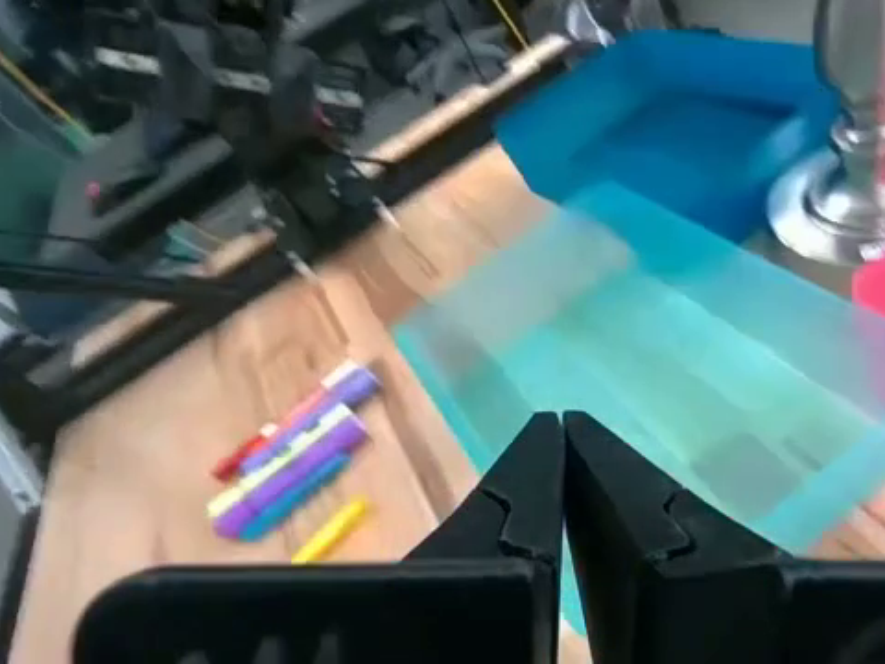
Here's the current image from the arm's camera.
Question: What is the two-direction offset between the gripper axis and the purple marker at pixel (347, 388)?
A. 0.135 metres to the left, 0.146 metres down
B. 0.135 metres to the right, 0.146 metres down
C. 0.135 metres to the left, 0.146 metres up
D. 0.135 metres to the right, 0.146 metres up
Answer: A

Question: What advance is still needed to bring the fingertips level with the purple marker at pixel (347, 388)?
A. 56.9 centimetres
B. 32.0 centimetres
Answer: B

